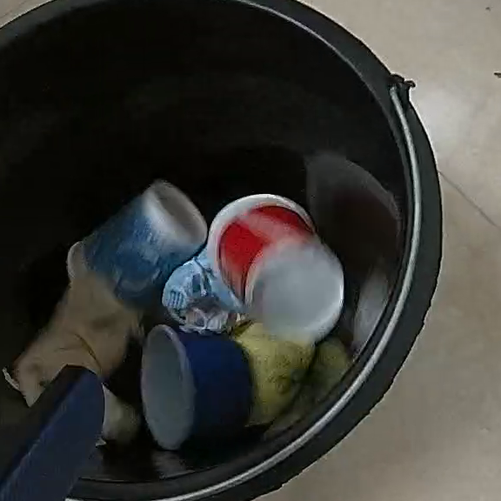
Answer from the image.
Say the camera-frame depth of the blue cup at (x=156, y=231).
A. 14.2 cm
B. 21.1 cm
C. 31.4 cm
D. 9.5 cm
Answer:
C
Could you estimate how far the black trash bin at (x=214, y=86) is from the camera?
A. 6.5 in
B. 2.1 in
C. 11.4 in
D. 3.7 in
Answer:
C
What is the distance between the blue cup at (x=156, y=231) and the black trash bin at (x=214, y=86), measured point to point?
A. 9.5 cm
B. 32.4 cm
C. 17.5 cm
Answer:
A
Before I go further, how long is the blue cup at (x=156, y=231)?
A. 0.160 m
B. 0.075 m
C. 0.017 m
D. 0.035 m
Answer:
B
